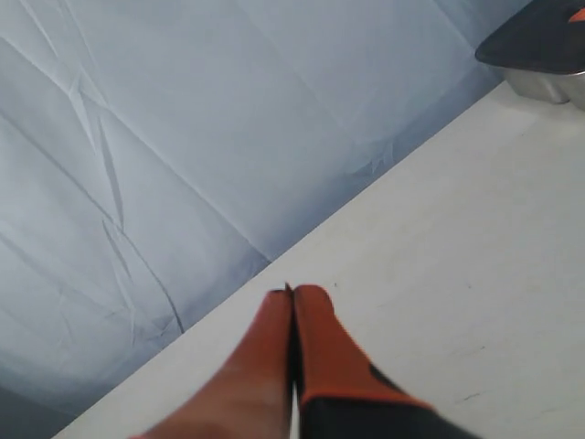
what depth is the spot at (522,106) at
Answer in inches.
22.1 in
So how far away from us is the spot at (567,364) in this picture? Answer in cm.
29.1 cm
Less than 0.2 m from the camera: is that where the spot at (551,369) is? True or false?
false
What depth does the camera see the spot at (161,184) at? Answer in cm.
72.0 cm
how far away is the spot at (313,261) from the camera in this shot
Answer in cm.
63.2 cm
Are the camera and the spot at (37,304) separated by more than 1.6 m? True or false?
false
